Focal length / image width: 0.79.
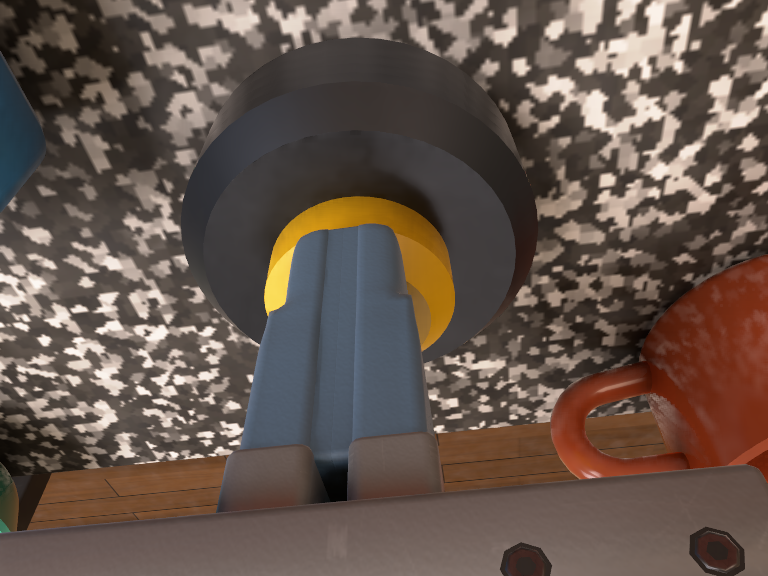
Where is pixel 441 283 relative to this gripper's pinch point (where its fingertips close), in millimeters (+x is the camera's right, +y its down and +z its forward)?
(18, -3, 3)

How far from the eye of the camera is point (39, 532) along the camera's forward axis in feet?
0.228

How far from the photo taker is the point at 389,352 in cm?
9.1

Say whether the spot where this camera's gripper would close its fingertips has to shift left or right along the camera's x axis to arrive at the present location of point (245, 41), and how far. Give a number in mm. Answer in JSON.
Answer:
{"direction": "left", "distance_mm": 28}

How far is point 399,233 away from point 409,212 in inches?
0.40

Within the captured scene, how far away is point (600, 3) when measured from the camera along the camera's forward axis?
0.465 feet

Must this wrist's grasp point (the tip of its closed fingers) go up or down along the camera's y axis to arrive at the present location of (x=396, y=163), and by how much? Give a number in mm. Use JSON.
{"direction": "up", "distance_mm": 29}

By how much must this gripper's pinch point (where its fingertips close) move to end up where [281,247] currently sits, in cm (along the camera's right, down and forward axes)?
(-1.8, -1.1, 0.4)

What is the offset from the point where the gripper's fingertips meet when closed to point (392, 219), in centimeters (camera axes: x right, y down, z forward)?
(0.7, -1.7, 0.0)

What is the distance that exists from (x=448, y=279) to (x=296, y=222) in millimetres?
36

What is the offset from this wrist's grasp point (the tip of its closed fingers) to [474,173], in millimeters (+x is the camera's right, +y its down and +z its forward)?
(25, -27, 1)

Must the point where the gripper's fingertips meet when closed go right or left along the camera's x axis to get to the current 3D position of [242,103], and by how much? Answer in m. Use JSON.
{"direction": "left", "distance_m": 0.027}

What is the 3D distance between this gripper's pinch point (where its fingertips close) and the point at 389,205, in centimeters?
2.1

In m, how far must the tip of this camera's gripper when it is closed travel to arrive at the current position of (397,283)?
0.027

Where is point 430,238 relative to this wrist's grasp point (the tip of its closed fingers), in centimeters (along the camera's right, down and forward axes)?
(1.5, -1.3, 0.4)

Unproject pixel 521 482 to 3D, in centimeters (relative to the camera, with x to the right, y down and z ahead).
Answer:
(37.9, 53.6, 167.6)

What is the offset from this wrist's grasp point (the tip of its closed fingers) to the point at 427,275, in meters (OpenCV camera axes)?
(0.014, -0.005, 0.000)

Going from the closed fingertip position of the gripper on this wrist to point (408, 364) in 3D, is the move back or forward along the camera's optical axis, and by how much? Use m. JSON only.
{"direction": "back", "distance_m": 0.043}

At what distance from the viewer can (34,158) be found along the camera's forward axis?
14.1cm
